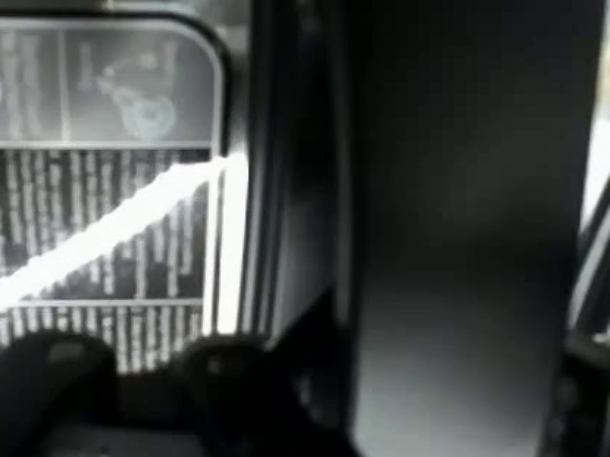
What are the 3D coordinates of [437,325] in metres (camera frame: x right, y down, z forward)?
(0.016, 0.012, 0.135)

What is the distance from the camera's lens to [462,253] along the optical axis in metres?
0.13

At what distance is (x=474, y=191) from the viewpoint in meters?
0.13

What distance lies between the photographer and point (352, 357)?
135mm

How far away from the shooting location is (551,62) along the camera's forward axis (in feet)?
0.43

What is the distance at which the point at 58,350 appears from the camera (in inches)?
4.76

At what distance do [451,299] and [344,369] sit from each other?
0.02m

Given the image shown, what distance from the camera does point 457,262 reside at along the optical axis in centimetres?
13.4

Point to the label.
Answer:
(80, 228)

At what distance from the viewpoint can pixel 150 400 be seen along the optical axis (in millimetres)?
116

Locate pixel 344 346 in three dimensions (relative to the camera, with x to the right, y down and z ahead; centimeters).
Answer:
(0.5, 1.5, 13.5)

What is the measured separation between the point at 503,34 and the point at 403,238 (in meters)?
0.03

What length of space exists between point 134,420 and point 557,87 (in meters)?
0.06

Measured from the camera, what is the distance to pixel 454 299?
5.30 inches

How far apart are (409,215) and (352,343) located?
0.68 inches
